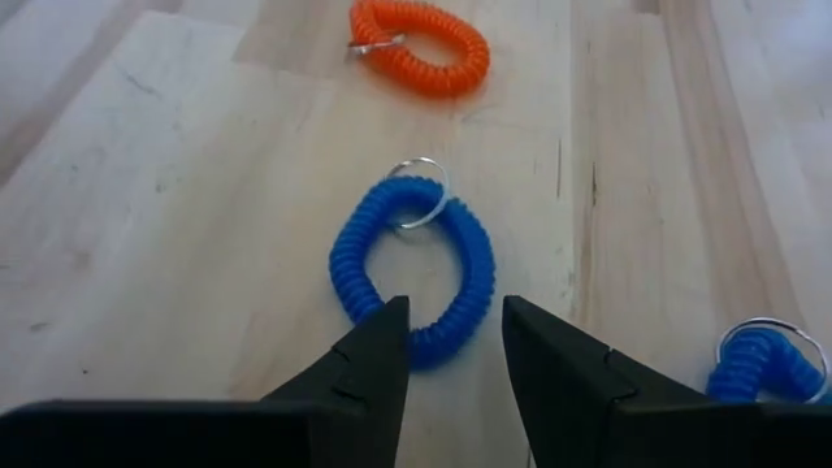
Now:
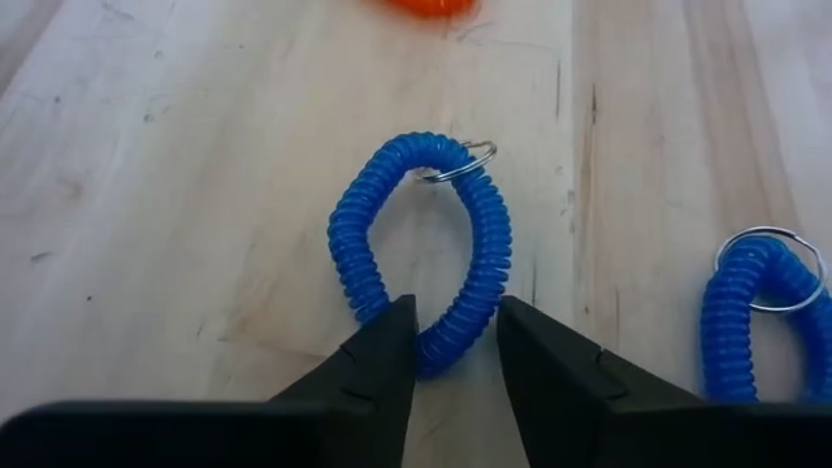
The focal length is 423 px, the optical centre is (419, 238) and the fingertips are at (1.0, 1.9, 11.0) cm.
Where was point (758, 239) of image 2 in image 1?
[759, 332]
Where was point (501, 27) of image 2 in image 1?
[504, 110]
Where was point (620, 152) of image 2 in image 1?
[618, 234]
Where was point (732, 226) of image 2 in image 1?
[733, 316]
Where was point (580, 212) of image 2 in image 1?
[580, 293]
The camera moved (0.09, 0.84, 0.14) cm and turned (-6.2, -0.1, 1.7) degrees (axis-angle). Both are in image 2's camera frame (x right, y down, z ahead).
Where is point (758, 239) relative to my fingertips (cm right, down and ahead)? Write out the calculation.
In image 1: (759, 332)
Lens distortion: small
With the camera's turn undone = (759, 332) rotated by (6.2, 0.1, -1.7) degrees = (756, 275)
Parallax in y = 275 − 239 = 36 px
Pixels from centre = 275 − 238 = 37 px
Depth = (focal length × move down − pixels from centre × move ahead) ÷ parallax = (423 × 0.84 − 37 × 0.14) ÷ 36 = (355.32 − 5.18) ÷ 36 = 350.14 ÷ 36 = 9.7 cm
Right of the camera = (x − centre x) × depth ÷ focal length = (758 − 419) × 9.7 ÷ 423 = 7.8 cm
Down from the camera = (y − centre y) × depth ÷ focal length = (239 − 238) × 9.7 ÷ 423 = 0.0 cm
Offset = (right, down, depth) − fingertips = (7.8, 0.0, 9.7) − (1.0, 1.9, 11.0) = (6.8, -1.9, -1.3) cm
Between the fingers? no
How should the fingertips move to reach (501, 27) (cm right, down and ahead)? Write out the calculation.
In image 1: (504, 110)
Lens distortion: small
With the camera's turn undone = (504, 110) rotated by (6.2, 0.1, -1.7) degrees = (504, 55)
Parallax in y = 55 − 27 = 28 px
Pixels from centre = 55 − 238 = -183 px
Depth = (focal length × move down − pixels from centre × move ahead) ÷ parallax = (423 × 0.84 − (-183) × 0.14) ÷ 28 = (355.32 − (-25.62)) ÷ 28 = 380.94 ÷ 28 = 13.6 cm
Right of the camera = (x − centre x) × depth ÷ focal length = (501 − 419) × 13.6 ÷ 423 = 2.6 cm
Down from the camera = (y − centre y) × depth ÷ focal length = (27 − 238) × 13.6 ÷ 423 = -6.8 cm
Offset = (right, down, depth) − fingertips = (2.6, -6.8, 13.6) − (1.0, 1.9, 11.0) = (1.6, -8.7, 2.6) cm
Between the fingers? no
